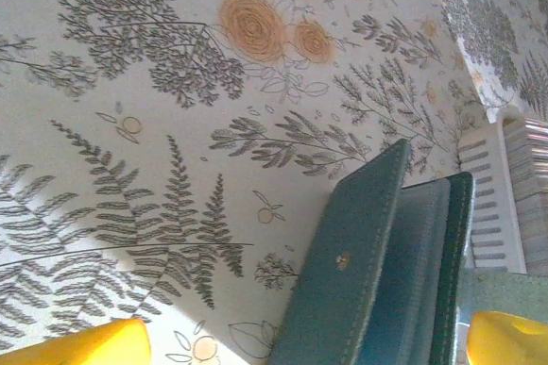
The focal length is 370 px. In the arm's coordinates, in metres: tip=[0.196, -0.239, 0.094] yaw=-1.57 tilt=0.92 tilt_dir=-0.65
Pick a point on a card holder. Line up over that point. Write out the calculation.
Card holder: at (369, 364)
Spot straight below the gripper: (190, 317)
Gap right in the picture ≈ 0.047 m
Gap up in the picture ≈ -0.017 m
Picture right, in the arm's axes = (cos(yaw), sin(yaw)) = (cos(-1.57), sin(-1.57)) = (0.001, -1.000)
Picture up, in the arm's axes = (-sin(yaw), cos(yaw)) = (1.000, 0.001)
Move = gap right · picture right + gap up · picture up = 0.047 · (0.001, -1.000) + (-0.017) · (1.000, 0.001) = (-0.017, -0.047) m
Goal = tip + move = (0.196, -0.239) + (-0.017, -0.047) = (0.179, -0.286) m
Distance to move = √((-0.017)² + (-0.047)²) = 0.050 m
Lined up already (within 0.02 m)? 0.050 ≥ 0.02, so no
